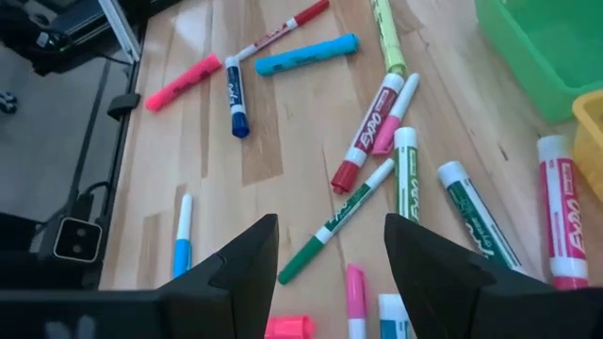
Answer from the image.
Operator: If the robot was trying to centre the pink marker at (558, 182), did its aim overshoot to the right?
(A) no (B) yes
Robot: A
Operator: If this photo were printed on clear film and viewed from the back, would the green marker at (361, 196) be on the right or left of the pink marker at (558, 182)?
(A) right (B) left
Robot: A
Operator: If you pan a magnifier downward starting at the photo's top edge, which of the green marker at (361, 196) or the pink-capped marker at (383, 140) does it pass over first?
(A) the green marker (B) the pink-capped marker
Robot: B
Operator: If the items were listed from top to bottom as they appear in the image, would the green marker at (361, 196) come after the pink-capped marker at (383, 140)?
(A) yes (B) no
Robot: A
